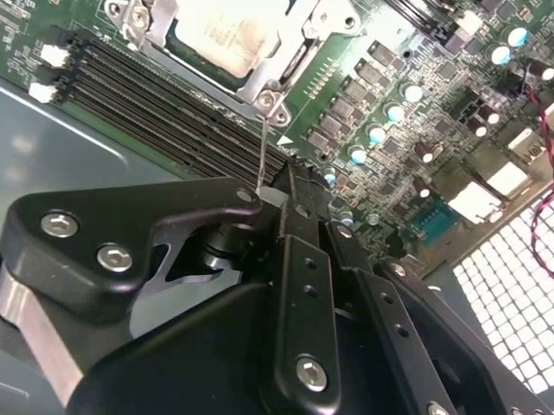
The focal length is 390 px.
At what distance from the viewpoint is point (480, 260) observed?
0.640 feet

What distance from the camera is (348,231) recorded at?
5.02 inches

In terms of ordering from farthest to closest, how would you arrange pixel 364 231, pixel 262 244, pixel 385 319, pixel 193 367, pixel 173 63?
pixel 364 231 > pixel 173 63 > pixel 262 244 > pixel 385 319 > pixel 193 367

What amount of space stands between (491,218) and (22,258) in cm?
20.3

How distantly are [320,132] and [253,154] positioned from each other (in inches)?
1.51

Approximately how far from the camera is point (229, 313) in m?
0.076

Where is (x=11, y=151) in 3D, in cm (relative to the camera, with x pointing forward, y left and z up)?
(20.6, 14.5, 3.1)

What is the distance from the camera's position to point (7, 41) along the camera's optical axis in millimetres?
185

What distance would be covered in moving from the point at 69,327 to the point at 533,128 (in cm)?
21.1

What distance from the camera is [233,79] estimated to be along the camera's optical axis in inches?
7.33

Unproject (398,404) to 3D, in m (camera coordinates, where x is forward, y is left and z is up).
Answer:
(0.067, -0.021, -0.034)

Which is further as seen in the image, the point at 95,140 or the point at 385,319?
the point at 95,140

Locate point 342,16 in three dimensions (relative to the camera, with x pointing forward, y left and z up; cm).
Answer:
(17.4, -3.0, 8.7)

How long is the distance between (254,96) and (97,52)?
0.078 meters

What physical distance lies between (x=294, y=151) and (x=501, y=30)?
0.113 meters

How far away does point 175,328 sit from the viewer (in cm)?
6.7

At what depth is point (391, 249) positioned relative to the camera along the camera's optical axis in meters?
0.234

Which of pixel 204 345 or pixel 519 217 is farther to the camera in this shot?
pixel 519 217

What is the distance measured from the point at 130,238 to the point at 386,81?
0.157m

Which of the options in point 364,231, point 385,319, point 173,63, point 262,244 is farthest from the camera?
point 364,231

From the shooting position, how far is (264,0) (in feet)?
0.546

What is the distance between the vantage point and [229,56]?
18.0 cm

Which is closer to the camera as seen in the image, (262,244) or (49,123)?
(262,244)
